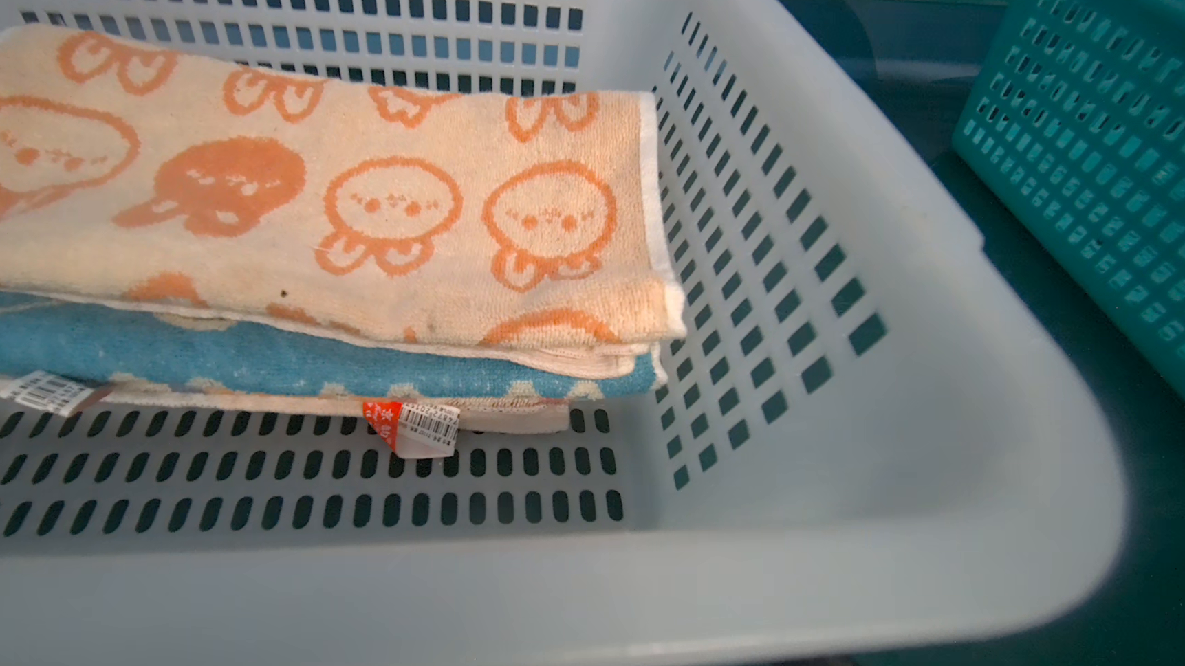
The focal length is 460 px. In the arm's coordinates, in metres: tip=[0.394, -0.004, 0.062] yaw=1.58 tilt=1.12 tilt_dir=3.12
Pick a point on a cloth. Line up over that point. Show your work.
Cloth: pixel (100, 170)
Spot straight below the gripper: (530, 619)
Offset right in the picture: about -0.151 m
Offset up in the picture: about 0.126 m
Picture right, in the arm's axes = (cos(yaw), sin(yaw)) = (cos(1.58), sin(1.58)) = (-0.009, 1.000)
Picture up, in the arm's axes = (-sin(yaw), cos(yaw)) = (-1.000, -0.009)
Move = offset right * picture right + offset up * picture up = -0.151 * (-0.009, 1.000) + 0.126 * (-1.000, -0.009) = (-0.125, -0.152) m
Target = tip + move = (0.394, -0.004) + (-0.125, -0.152) = (0.269, -0.156) m
Length of the move = sqrt((-0.125)^2 + (-0.152)^2) = 0.197 m
Lined up before moving (within 0.02 m)? 0.197 >= 0.02, so no
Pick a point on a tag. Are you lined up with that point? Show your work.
Tag: pixel (417, 427)
Spot straight below the gripper: (530, 619)
Offset right in the picture: about -0.036 m
Offset up in the picture: about 0.053 m
Picture right, in the arm's axes = (cos(yaw), sin(yaw)) = (cos(1.58), sin(1.58)) = (-0.009, 1.000)
Picture up, in the arm's axes = (-sin(yaw), cos(yaw)) = (-1.000, -0.009)
Move = offset right * picture right + offset up * picture up = -0.036 * (-0.009, 1.000) + 0.053 * (-1.000, -0.009) = (-0.053, -0.036) m
Target = tip + move = (0.394, -0.004) + (-0.053, -0.036) = (0.341, -0.040) m
Length of the move = sqrt((-0.053)^2 + (-0.036)^2) = 0.064 m
Lined up (within 0.02 m)? 0.064 >= 0.02, so no
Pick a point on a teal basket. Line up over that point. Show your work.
Teal basket: pixel (1082, 121)
Spot straight below the gripper: (530, 619)
Offset right in the picture: about 0.279 m
Offset up in the picture: about 0.207 m
Picture right, in the arm's axes = (cos(yaw), sin(yaw)) = (cos(1.58), sin(1.58)) = (-0.009, 1.000)
Picture up, in the arm's axes = (-sin(yaw), cos(yaw)) = (-1.000, -0.009)
Move = offset right * picture right + offset up * picture up = 0.279 * (-0.009, 1.000) + 0.207 * (-1.000, -0.009) = (-0.210, 0.277) m
Target = tip + move = (0.394, -0.004) + (-0.210, 0.277) = (0.184, 0.273) m
Length of the move = sqrt((-0.210)^2 + 0.277^2) = 0.348 m
Lined up before moving (within 0.02 m)? 0.348 >= 0.02, so no
